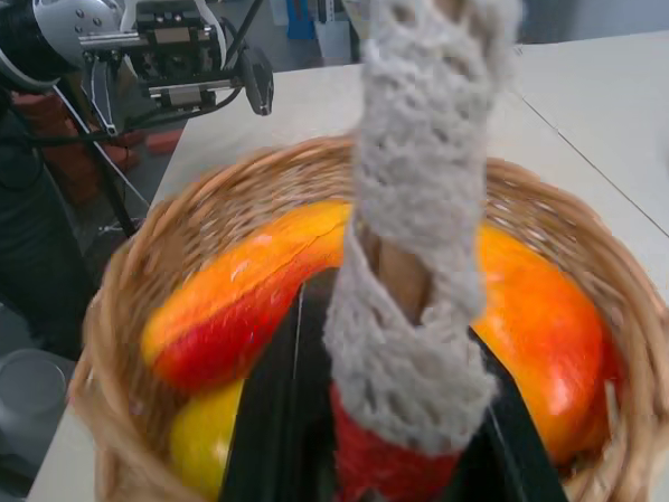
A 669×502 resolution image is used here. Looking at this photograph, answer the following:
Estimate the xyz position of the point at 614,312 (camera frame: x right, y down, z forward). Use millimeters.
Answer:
(95, 21, 148)

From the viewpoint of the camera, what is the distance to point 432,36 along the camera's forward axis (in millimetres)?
50

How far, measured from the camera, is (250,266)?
149 mm

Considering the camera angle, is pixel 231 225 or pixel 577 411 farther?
pixel 231 225

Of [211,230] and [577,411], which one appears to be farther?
[211,230]

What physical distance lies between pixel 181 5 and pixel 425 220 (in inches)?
9.97

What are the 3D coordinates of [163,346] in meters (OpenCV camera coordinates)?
(-0.053, 0.030, 0.137)

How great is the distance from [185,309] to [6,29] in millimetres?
314

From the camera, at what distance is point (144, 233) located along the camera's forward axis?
0.17 metres

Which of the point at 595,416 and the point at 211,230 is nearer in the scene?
the point at 595,416

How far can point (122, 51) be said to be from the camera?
235 mm

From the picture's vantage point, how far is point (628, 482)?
105mm

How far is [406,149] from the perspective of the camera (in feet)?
0.17

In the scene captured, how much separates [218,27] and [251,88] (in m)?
0.04

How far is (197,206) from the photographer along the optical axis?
19.9 centimetres

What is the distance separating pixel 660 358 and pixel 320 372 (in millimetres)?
117

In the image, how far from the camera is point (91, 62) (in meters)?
0.23

